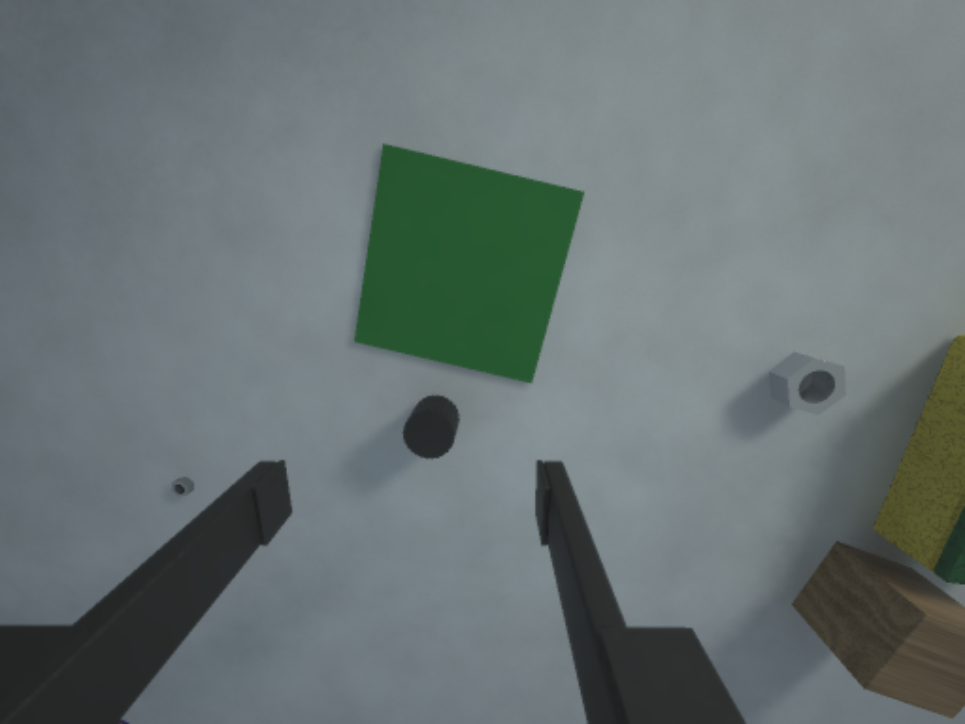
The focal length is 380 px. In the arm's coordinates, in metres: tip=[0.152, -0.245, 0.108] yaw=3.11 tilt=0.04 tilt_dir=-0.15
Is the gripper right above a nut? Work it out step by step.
Nut: pixel (179, 489)
Where the gripper would land: (432, 434)
Offset right in the image ≈ -0.156 m
Offset up in the image ≈ -0.047 m
Image right, in the arm's axes = (cos(yaw), sin(yaw)) = (cos(3.11), sin(3.11)) = (-1.000, 0.032)
Image up, in the arm's axes = (-sin(yaw), cos(yaw)) = (-0.032, -1.000)
Move = offset right · image right + offset up · image up = -0.156 · (-1.000, 0.032) + (-0.047) · (-0.032, -1.000) = (0.158, 0.042) m
Goal = tip + move = (0.152, -0.245) + (0.158, 0.042) = (0.310, -0.203) m
Distance to move = √(0.158² + 0.042²) = 0.163 m
Lined up (within 0.02 m)? 0.163 ≥ 0.02, so no
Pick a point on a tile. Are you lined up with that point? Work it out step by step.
Tile: pixel (464, 263)
Where the gripper would land: (432, 434)
Offset right in the image ≈ 0.014 m
Offset up in the image ≈ 0.082 m
Image right, in the arm's axes = (cos(yaw), sin(yaw)) = (cos(3.11), sin(3.11)) = (-1.000, 0.032)
Image up, in the arm's axes = (-sin(yaw), cos(yaw)) = (-0.032, -1.000)
Move = offset right · image right + offset up · image up = 0.014 · (-1.000, 0.032) + 0.082 · (-0.032, -1.000) = (-0.017, -0.082) m
Goal = tip + move = (0.152, -0.245) + (-0.017, -0.082) = (0.135, -0.327) m
Distance to move = √((-0.017)² + (-0.082)²) = 0.084 m
Lined up (within 0.02 m)? 0.084 ≥ 0.02, so no
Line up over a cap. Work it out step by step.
Cap: pixel (432, 427)
Where the gripper would land: (432, 434)
Offset right in the image ≈ 0.000 m
Offset up in the image ≈ 0.005 m
Image right, in the arm's axes = (cos(yaw), sin(yaw)) = (cos(3.11), sin(3.11)) = (-1.000, 0.032)
Image up, in the arm's axes = (-sin(yaw), cos(yaw)) = (-0.032, -1.000)
Move = offset right · image right + offset up · image up = 0.000 · (-1.000, 0.032) + 0.005 · (-0.032, -1.000) = (0.000, -0.005) m
Goal = tip + move = (0.152, -0.245) + (0.000, -0.005) = (0.152, -0.250) m
Distance to move = √(0.000² + (-0.005)²) = 0.005 m
Lined up to begin with (within 0.02 m)? 0.005 < 0.02, so yes
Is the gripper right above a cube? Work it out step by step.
Cube: pixel (888, 628)
Where the gripper would land: (432, 434)
Offset right in the image ≈ 0.219 m
Offset up in the image ≈ -0.087 m
Image right, in the arm's axes = (cos(yaw), sin(yaw)) = (cos(3.11), sin(3.11)) = (-1.000, 0.032)
Image up, in the arm's axes = (-sin(yaw), cos(yaw)) = (-0.032, -1.000)
Move = offset right · image right + offset up · image up = 0.219 · (-1.000, 0.032) + (-0.087) · (-0.032, -1.000) = (-0.216, 0.094) m
Goal = tip + move = (0.152, -0.245) + (-0.216, 0.094) = (-0.064, -0.151) m
Distance to move = √((-0.216)² + 0.094²) = 0.236 m
Lined up (within 0.02 m)? 0.236 ≥ 0.02, so no
